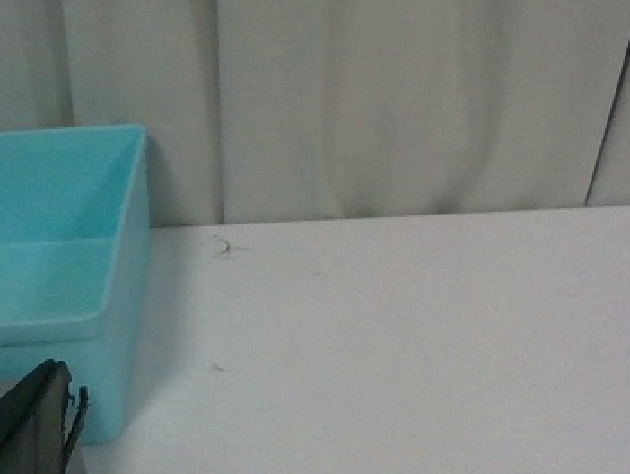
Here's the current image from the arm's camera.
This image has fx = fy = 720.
Q1. Okay, how far behind point (218, 421) does point (566, 201) sit? Use m.
A1. 0.205 m

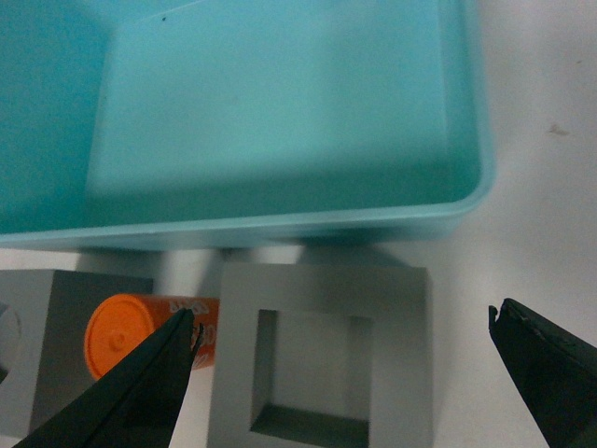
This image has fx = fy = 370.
Q2. Okay, how far behind point (304, 225) does point (505, 193) sit? Use m.
A2. 0.066 m

